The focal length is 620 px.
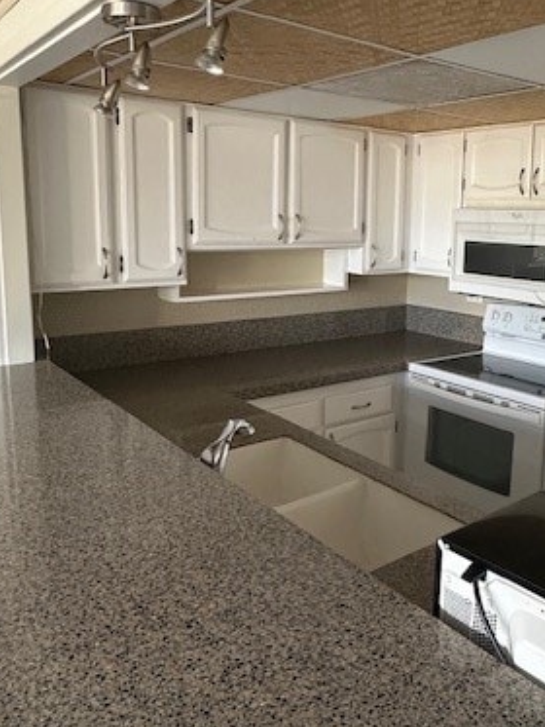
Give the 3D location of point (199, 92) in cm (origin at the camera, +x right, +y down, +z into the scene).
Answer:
(-27, -104, 233)

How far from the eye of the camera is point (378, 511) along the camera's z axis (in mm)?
1623

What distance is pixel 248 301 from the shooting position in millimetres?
3211

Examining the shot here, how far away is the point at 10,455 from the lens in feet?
5.05

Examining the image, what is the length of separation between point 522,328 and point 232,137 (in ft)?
5.36

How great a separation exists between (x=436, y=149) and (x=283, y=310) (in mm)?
1173

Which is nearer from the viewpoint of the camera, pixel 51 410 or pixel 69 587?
pixel 69 587

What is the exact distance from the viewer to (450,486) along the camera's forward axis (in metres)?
2.63

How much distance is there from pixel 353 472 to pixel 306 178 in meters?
1.63

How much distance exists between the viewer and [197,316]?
310cm

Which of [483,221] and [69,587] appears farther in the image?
[483,221]

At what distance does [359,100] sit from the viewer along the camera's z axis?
234 cm

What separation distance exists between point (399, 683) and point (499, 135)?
2.61m

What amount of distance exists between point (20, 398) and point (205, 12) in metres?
1.32

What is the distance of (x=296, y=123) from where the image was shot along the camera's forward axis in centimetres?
275

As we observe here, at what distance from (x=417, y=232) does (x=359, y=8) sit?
196cm

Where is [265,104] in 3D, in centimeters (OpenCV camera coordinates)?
(-2, -107, 250)

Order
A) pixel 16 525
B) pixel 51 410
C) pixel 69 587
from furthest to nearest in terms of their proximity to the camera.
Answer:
pixel 51 410 → pixel 16 525 → pixel 69 587

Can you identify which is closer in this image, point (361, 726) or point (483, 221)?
point (361, 726)

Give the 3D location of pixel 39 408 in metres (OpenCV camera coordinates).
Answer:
(-0.65, 0.12, 1.88)

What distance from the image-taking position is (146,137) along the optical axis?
239 centimetres

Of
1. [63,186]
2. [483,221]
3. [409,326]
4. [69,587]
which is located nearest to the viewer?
[69,587]

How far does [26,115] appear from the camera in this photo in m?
2.16
